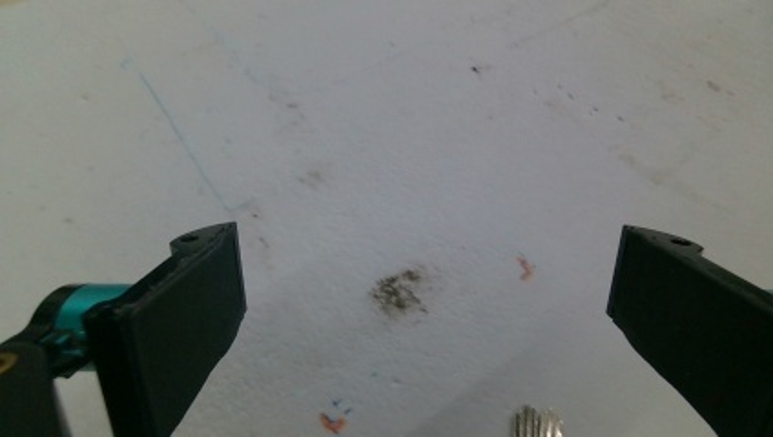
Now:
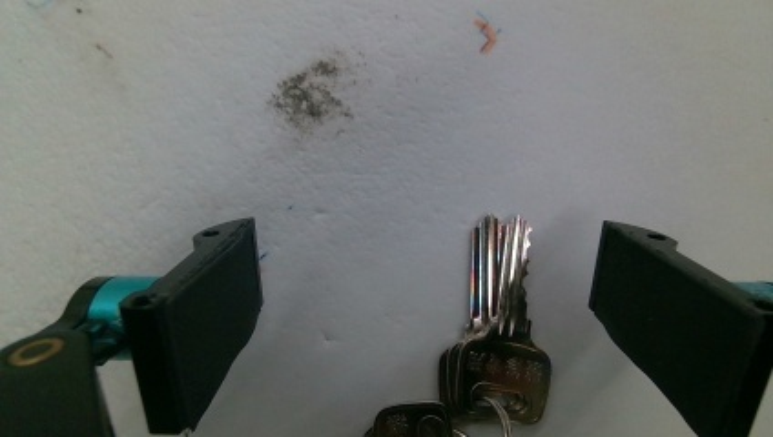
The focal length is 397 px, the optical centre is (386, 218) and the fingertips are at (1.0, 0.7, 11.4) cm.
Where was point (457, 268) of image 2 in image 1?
out of view
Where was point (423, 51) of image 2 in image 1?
[480, 273]
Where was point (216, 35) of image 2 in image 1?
[339, 242]
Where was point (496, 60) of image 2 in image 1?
[532, 287]
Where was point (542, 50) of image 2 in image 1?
[565, 283]
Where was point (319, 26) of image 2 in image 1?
[410, 247]
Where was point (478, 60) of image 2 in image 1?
[519, 285]
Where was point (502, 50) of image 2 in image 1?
[536, 280]
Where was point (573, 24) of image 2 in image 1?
[587, 268]
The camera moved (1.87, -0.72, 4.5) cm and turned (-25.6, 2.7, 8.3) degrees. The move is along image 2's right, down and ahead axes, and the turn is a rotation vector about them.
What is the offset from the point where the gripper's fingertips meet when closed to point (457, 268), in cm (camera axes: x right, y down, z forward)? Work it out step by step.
Same point in image 1: out of view, so can't triangulate
Depth by eye ≈ 11.0 cm
Right of the camera = (x - centre x) × depth / focal length = (457 - 386) × 11.0 / 397 = 2.0 cm
Down from the camera = (y - centre y) × depth / focal length = (268 - 218) × 11.0 / 397 = 1.4 cm
Offset = (right, down, depth) - fingertips = (2.0, 1.4, 11.0) - (1.0, 0.7, 11.4) = (1.0, 0.7, -0.4) cm
Would closing now pinch that exact spot? yes
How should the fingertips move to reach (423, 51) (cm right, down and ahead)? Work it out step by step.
Same point in image 1: (480, 273)
Lens distortion: small
With the camera's turn undone = (480, 273) rotated by (25.6, -2.7, -8.3) degrees = (458, 78)
Shift in x = 458 - 423 = 35 px
Pixels from centre = 458 - 386 = 72 px
Depth = (focal length × move right - pixels from centre × move ahead) / shift = (397 × 1.87 - 72 × 4.5) / 35 = (742.39 - 324) / 35 = 418.39 / 35 = 12.0 cm
Right of the camera = (x - centre x) × depth / focal length = (423 - 386) × 12.0 / 397 = 1.1 cm
Down from the camera = (y - centre y) × depth / focal length = (51 - 218) × 12.0 / 397 = -5.0 cm
Offset = (right, down, depth) - fingertips = (1.1, -5.0, 12.0) - (1.0, 0.7, 11.4) = (0.1, -5.7, 0.6) cm
Would closing now pinch that exact spot? no
